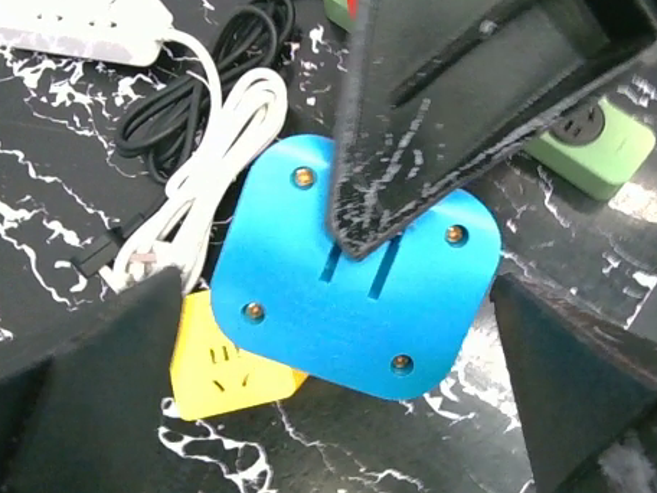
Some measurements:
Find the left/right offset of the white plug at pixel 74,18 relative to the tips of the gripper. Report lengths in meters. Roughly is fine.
Left: 0.20 meters
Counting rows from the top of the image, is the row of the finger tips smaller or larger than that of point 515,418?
Smaller
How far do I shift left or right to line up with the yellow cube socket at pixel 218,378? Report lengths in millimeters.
Left: 61 millimeters
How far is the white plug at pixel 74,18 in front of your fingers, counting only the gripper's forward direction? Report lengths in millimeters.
Approx. 290 millimeters
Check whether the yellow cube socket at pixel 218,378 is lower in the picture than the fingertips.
Yep
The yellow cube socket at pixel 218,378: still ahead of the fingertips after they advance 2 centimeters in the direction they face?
Yep
